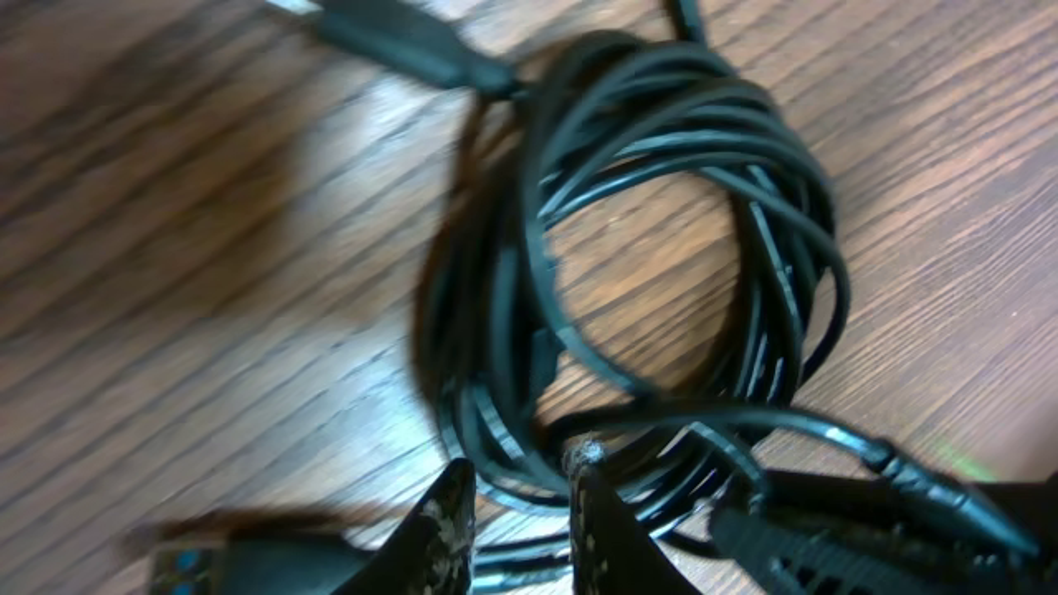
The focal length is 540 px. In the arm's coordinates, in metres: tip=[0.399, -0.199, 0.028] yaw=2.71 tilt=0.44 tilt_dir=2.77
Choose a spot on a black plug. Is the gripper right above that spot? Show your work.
Black plug: pixel (387, 32)
Spot straight below the gripper: (482, 417)
Offset right in the picture ≈ -0.011 m
Offset up in the picture ≈ 0.073 m
Picture right, in the arm's axes = (cos(yaw), sin(yaw)) = (cos(2.71), sin(2.71)) = (-0.908, 0.418)
Picture up, in the arm's axes = (-sin(yaw), cos(yaw)) = (-0.418, -0.908)
Move = offset right · picture right + offset up · picture up = -0.011 · (-0.908, 0.418) + 0.073 · (-0.418, -0.908) = (-0.021, -0.071) m
New position = tip + move = (0.399, -0.199) + (-0.021, -0.071) = (0.378, -0.270) m
Length of the move = √((-0.021)² + (-0.071)²) = 0.074 m
Lined up (within 0.02 m)? 0.074 ≥ 0.02, so no
